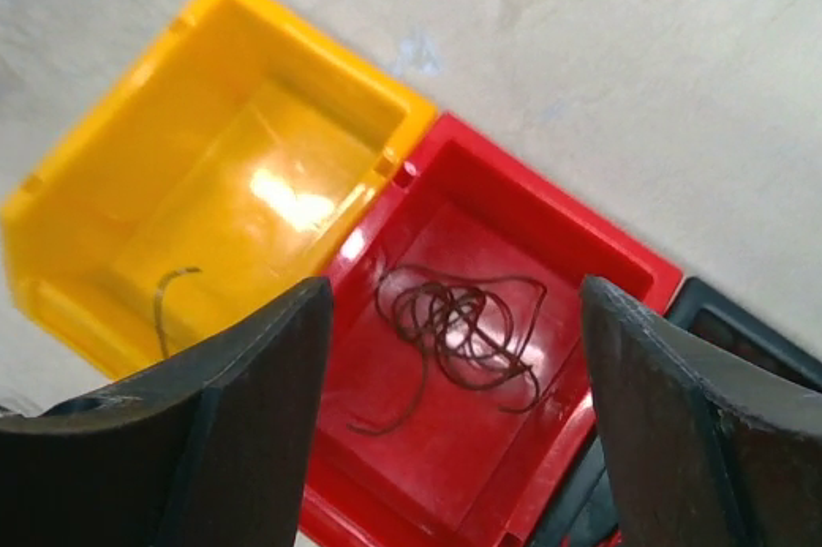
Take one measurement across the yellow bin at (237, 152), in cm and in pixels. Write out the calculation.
Real size ≈ 18.1 cm
Opposite edges: (65, 341), (339, 46)
Size in pixels = √((339 - 65)² + (341 - 46)²) = 403 px
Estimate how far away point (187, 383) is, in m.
0.083
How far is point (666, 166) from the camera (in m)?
0.341
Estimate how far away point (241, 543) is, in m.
0.088
